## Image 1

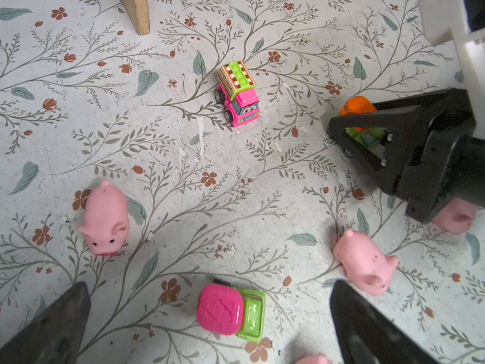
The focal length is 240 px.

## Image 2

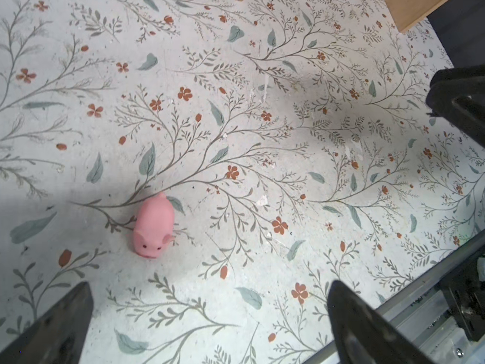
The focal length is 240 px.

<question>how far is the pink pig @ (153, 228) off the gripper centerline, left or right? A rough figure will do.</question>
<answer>left by 4 cm</answer>
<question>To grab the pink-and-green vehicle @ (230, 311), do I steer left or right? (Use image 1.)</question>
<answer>right</answer>
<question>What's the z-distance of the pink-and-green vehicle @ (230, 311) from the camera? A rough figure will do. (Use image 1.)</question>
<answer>15 cm</answer>
